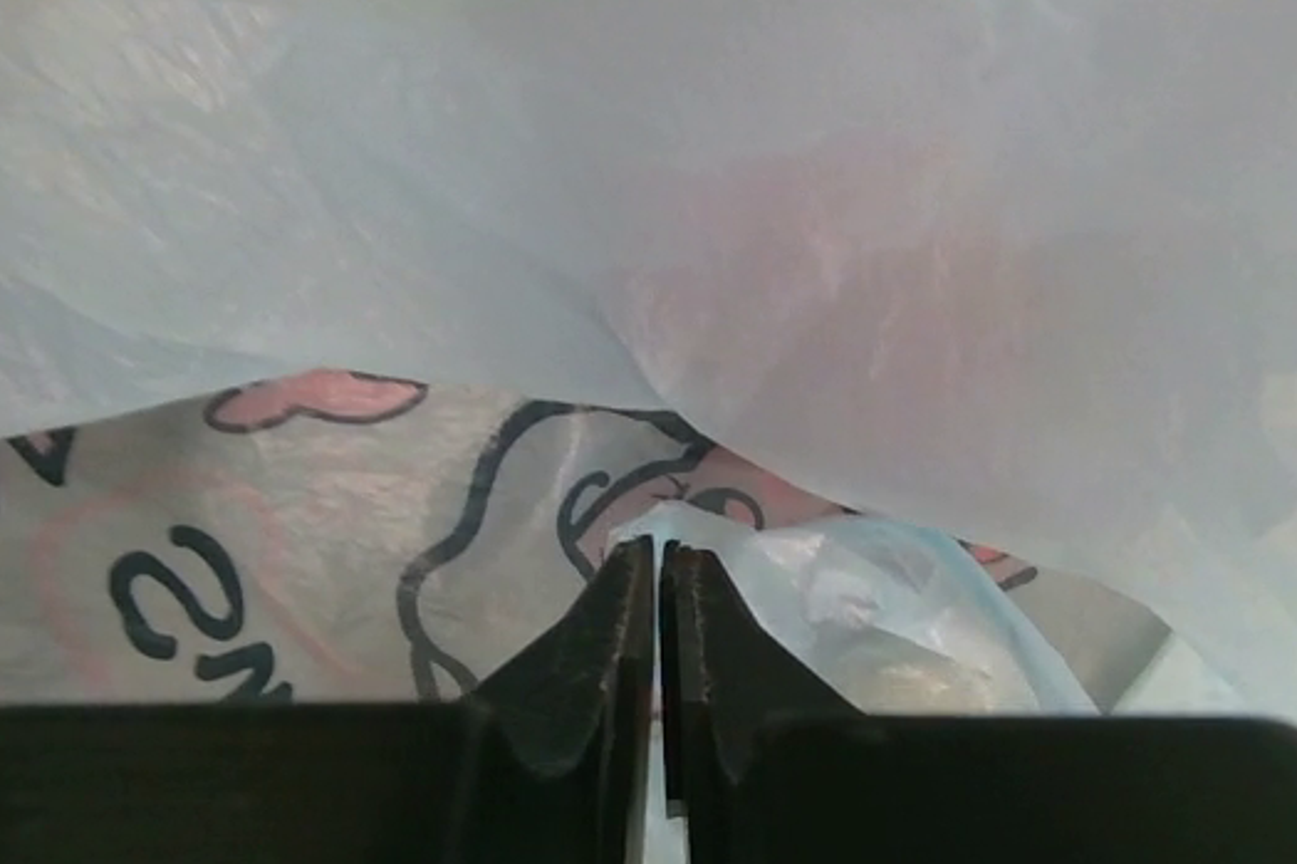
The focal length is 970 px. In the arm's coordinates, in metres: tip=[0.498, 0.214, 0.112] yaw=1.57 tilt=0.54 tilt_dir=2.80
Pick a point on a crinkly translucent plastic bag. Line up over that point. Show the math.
Crinkly translucent plastic bag: at (1016, 194)
Going straight down, the gripper lands at: (596, 390)
Gap right in the image ≈ 0.102 m
Gap up in the image ≈ 0.044 m
Image right, in the arm's axes = (cos(yaw), sin(yaw)) = (cos(1.57), sin(1.57)) = (0.001, 1.000)
Image up, in the arm's axes = (-sin(yaw), cos(yaw)) = (-1.000, 0.001)
Move = gap right × image right + gap up × image up = 0.102 × (0.001, 1.000) + 0.044 × (-1.000, 0.001) = (-0.044, 0.102) m
New position = tip + move = (0.498, 0.214) + (-0.044, 0.102) = (0.454, 0.316) m
Distance to move = √((-0.044)² + 0.102²) = 0.111 m
Lined up to begin with (within 0.02 m)? 0.111 ≥ 0.02, so no
